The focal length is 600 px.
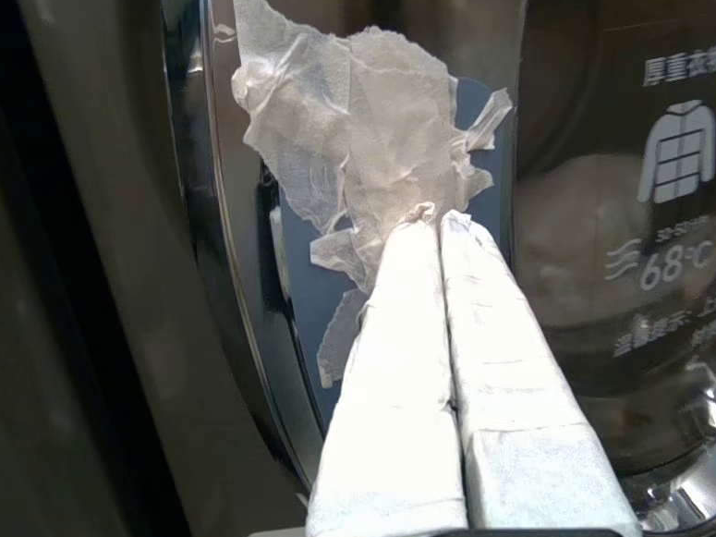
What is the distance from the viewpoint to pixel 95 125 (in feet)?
1.108

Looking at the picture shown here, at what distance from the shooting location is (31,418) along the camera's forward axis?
0.413 metres

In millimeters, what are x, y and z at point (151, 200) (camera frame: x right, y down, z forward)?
(-119, -40, 361)

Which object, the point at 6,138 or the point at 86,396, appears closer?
the point at 6,138

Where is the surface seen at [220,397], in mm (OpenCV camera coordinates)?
(-89, 85, 404)

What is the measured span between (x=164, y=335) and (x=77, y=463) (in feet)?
0.439

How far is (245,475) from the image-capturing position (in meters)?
0.426

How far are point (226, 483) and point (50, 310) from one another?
16.5cm

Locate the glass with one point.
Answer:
[714, 208]

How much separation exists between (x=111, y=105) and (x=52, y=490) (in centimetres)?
27.2

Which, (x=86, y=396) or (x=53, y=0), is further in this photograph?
(x=86, y=396)

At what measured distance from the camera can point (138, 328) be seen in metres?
0.384

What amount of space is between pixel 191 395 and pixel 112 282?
8.8 centimetres

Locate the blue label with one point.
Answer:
(308, 319)

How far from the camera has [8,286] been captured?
1.267ft

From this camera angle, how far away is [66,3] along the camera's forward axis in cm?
30.7

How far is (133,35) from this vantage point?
0.321 m

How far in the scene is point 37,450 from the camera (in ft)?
1.377
